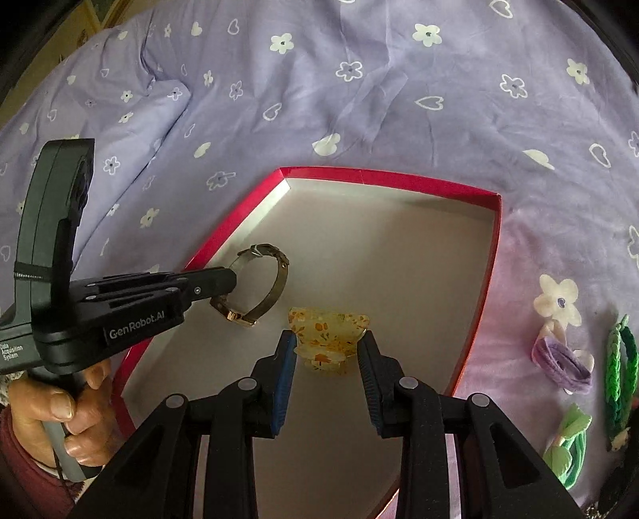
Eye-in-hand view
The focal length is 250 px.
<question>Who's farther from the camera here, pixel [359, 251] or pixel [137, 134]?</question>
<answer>pixel [137, 134]</answer>
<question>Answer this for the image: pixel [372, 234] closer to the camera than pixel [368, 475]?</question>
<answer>no</answer>
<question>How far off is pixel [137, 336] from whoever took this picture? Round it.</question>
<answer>0.08 m</answer>
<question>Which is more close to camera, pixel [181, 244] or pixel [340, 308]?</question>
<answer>pixel [340, 308]</answer>
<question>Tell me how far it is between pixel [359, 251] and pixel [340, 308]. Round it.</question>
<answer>0.04 m</answer>
